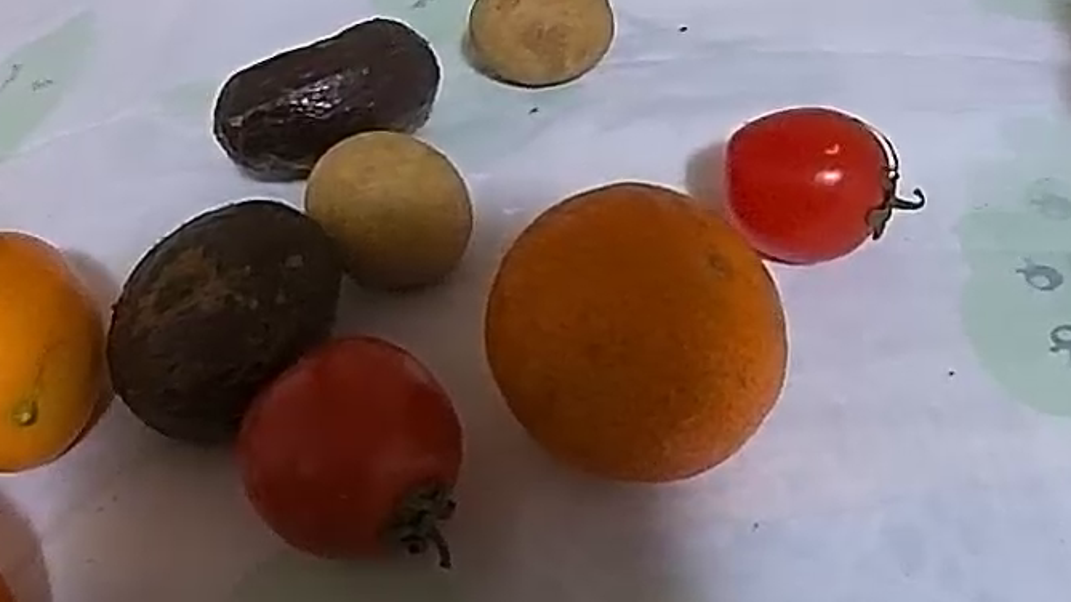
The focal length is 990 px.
<question>If a robot used the red fruit near [346, 453]'s position as its estimate of where the small orange fruit near [631, 317] is, which way would that estimate be off in the image, right or left?
A: left B: right</question>
<answer>A</answer>
<question>To find the red fruit near [346, 453] in the image after spotting the small orange fruit near [631, 317], should I look right or left?
A: left B: right</question>
<answer>A</answer>
<question>Calling sorted(objects, key=lambda o: o.y) on pixel coordinates with y pointing down, which is last, the small orange fruit near [631, 317] or the red fruit near [346, 453]?
A: the red fruit B: the small orange fruit</question>
<answer>A</answer>
